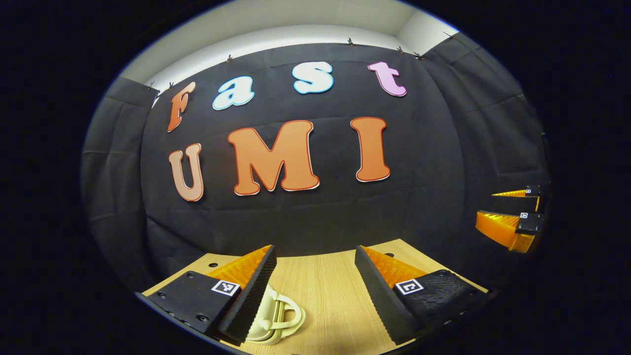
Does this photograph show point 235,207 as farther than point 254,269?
Yes

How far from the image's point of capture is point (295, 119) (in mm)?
635

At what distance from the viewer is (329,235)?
672 mm

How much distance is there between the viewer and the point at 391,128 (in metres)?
0.64

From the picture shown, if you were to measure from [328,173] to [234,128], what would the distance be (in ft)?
1.60

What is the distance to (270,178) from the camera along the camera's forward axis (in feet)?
2.10

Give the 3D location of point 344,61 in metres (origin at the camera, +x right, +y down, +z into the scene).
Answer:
(0.157, -0.721, 0.610)

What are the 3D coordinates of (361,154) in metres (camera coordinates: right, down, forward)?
(0.198, -0.123, 0.643)

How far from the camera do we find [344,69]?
0.61 m

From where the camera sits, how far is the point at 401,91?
0.60 meters

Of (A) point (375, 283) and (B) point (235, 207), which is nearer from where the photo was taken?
(A) point (375, 283)

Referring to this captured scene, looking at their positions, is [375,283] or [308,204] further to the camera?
[308,204]

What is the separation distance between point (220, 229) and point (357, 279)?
27.26 inches

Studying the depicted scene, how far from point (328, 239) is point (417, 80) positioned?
105.3 cm

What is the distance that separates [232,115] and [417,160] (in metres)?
0.93

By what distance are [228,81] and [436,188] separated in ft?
4.28

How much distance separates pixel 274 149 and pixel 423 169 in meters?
0.72

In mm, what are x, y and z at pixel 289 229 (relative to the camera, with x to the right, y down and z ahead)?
(-116, 250, 665)

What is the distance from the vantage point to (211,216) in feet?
2.15

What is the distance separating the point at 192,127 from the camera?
2.025ft

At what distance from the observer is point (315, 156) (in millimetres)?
651
